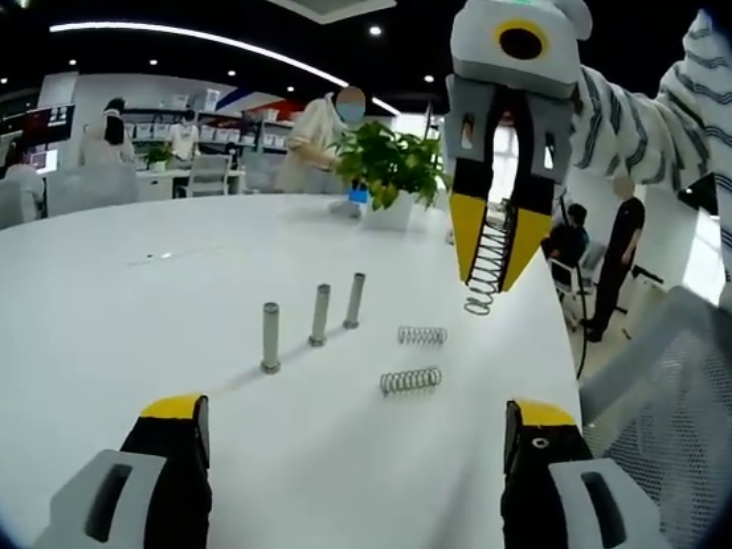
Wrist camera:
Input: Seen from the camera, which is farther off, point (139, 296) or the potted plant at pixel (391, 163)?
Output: potted plant at pixel (391, 163)
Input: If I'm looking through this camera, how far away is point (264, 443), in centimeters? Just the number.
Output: 14.3
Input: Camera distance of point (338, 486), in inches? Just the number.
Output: 4.9
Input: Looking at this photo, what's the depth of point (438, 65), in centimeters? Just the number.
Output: 359.3
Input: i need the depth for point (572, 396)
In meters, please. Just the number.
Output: 0.219
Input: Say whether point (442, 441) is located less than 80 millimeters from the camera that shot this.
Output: no
